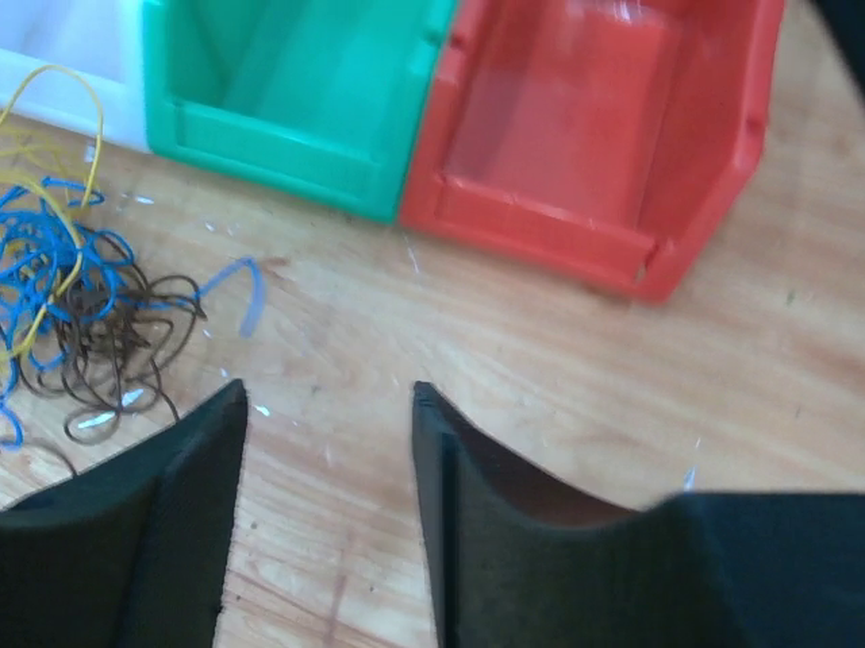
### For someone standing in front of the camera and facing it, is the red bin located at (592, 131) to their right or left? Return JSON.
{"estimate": "left"}

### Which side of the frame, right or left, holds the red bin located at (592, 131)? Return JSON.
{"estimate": "right"}

